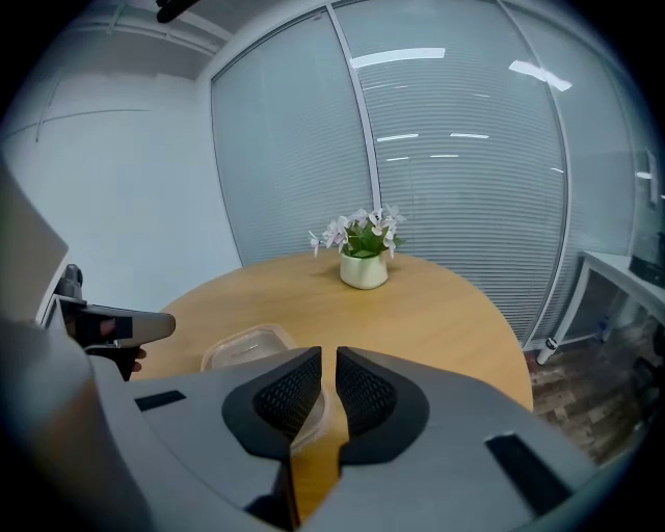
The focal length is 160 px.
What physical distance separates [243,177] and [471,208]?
127.3 cm

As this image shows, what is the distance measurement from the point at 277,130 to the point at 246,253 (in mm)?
849

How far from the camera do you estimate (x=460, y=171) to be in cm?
49.4

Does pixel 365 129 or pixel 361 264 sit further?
pixel 365 129

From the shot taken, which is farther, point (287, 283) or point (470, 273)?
point (470, 273)

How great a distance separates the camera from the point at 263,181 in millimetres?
829

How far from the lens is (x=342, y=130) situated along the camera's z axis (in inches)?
23.34

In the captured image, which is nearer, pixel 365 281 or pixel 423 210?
pixel 365 281

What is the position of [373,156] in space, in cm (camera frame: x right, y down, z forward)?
(18.8, -49.8, 60.0)

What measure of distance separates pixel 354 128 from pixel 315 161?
0.247 meters

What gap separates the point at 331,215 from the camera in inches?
30.88

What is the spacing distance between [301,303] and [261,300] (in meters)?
0.120

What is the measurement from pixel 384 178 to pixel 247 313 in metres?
0.729

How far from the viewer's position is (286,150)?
2.334 ft

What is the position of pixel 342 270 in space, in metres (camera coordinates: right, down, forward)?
(0.029, 0.006, 0.413)

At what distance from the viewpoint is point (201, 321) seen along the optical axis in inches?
12.66

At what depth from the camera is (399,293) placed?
1.098 feet

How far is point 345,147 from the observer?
0.625 m

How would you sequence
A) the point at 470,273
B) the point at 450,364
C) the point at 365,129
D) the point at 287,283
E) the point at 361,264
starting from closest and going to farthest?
the point at 450,364, the point at 361,264, the point at 287,283, the point at 365,129, the point at 470,273

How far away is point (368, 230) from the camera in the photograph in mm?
336

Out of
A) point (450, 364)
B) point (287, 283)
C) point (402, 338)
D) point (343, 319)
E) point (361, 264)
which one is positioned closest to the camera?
point (450, 364)

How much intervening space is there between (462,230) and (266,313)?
83.3cm

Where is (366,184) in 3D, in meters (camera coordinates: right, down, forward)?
(0.163, -0.390, 0.670)
